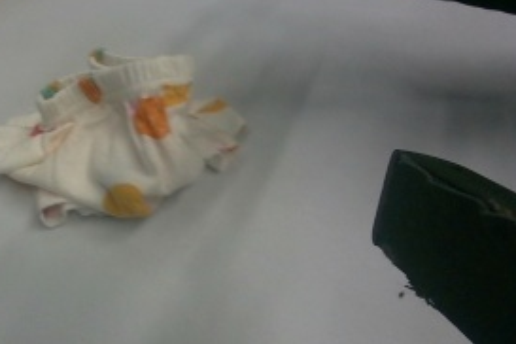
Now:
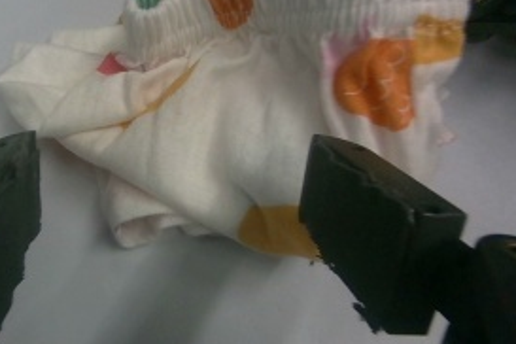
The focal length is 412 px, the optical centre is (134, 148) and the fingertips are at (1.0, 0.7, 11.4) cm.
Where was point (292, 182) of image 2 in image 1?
[120, 173]
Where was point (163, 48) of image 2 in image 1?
[62, 118]
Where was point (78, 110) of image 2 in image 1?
[17, 157]
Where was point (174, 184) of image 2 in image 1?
[66, 185]
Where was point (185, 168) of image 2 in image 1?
[72, 177]
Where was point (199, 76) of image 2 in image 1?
[76, 129]
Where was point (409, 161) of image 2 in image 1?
[169, 153]
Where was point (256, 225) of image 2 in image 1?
[110, 201]
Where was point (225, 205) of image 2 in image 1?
[94, 192]
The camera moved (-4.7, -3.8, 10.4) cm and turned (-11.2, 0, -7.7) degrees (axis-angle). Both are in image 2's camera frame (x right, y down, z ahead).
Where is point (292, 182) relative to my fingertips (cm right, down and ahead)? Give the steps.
In image 1: (120, 173)
Lens distortion: small
With the camera's turn undone = (120, 173) rotated by (11.2, 0, 7.7) degrees = (122, 90)
Disparity in x = 122 - 292 = -170 px
Pixels from centre = 122 - 134 = -12 px
Depth = (focal length * move right - pixels from centre * move ahead) / disparity = (412 * (-4.7) - (-12) * 10.4) / (-170) = (-1936.4 - (-124.8)) / (-170) = -1811.6 / (-170) = 10.7 cm
Right of the camera = (x - centre x) * depth / focal length = (292 - 134) * 10.7 / 412 = 4.1 cm
Down from the camera = (y - centre y) * depth / focal length = (182 - 148) * 10.7 / 412 = 0.9 cm
Offset = (right, down, depth) - fingertips = (4.1, 0.9, 10.7) - (1.0, 0.7, 11.4) = (3.1, 0.2, -0.7) cm
Between the fingers? maybe
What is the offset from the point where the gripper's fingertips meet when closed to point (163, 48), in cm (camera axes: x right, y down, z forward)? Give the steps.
In image 1: (62, 118)
Lens distortion: small
With the camera's turn undone = (62, 118) rotated by (11.2, 0, 7.7) degrees = (70, 25)
Disparity in x = 70 - 163 = -93 px
Pixels from centre = 70 - 134 = -64 px
Depth = (focal length * move right - pixels from centre * move ahead) / disparity = (412 * (-4.7) - (-64) * 10.4) / (-93) = (-1936.4 - (-665.6)) / (-93) = -1270.8 / (-93) = 13.7 cm
Right of the camera = (x - centre x) * depth / focal length = (163 - 134) * 13.7 / 412 = 1.0 cm
Down from the camera = (y - centre y) * depth / focal length = (48 - 148) * 13.7 / 412 = -3.3 cm
Offset = (right, down, depth) - fingertips = (1.0, -3.3, 13.7) - (1.0, 0.7, 11.4) = (0.0, -4.0, 2.3) cm
Between the fingers? no
